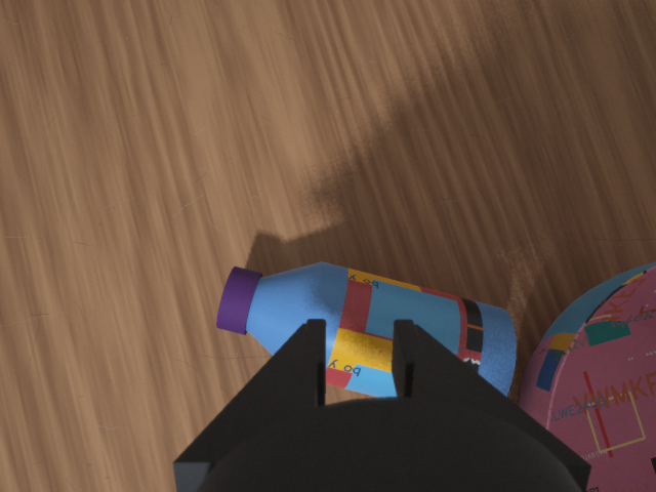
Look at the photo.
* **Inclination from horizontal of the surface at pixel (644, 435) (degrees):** 0
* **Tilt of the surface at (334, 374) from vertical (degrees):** 42
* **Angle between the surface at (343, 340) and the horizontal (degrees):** 11
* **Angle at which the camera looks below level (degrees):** 82
